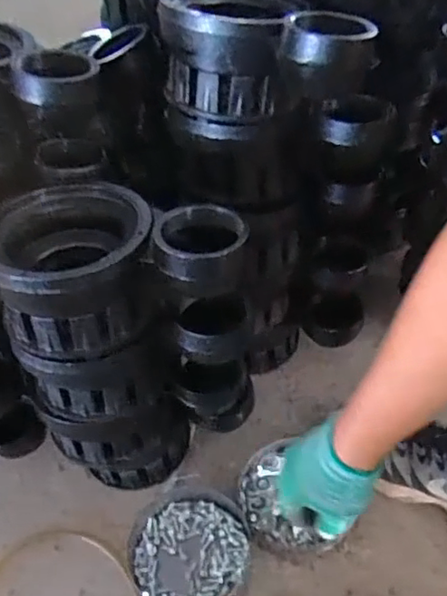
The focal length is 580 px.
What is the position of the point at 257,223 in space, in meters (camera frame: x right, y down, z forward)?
(0.038, -0.080, 0.637)

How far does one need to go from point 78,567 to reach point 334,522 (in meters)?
0.303

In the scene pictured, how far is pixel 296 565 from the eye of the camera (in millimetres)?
617

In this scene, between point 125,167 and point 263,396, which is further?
point 263,396

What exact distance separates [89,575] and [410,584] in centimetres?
34.6

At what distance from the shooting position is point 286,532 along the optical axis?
0.622 meters

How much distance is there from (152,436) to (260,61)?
0.383 metres

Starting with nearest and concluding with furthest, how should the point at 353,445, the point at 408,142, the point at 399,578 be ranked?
the point at 353,445 < the point at 399,578 < the point at 408,142

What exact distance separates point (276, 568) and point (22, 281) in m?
0.407

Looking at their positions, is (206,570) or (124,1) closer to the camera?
(206,570)

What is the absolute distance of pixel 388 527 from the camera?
0.648 meters

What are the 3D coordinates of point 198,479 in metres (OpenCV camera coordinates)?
(-0.031, 0.220, 0.699)

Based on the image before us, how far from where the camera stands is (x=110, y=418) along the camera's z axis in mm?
557

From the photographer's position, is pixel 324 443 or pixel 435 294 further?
pixel 324 443

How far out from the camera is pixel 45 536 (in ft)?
2.165

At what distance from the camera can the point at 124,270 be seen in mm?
448

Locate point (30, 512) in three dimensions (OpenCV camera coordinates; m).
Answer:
(-0.229, 0.254, 0.685)

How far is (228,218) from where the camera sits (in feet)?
1.588

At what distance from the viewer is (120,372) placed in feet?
1.818

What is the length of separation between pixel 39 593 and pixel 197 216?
0.447 meters

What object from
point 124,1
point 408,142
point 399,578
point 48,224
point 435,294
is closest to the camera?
point 435,294

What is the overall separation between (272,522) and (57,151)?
0.453m

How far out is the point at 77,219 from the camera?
540mm
